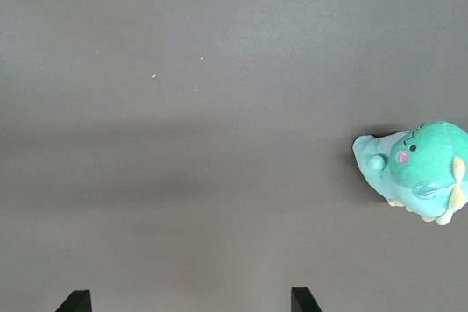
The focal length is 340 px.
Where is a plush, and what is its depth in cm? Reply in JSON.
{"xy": [427, 169], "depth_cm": 40.8}
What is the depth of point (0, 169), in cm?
61.1
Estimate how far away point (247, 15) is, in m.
0.520
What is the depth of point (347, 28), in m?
0.519
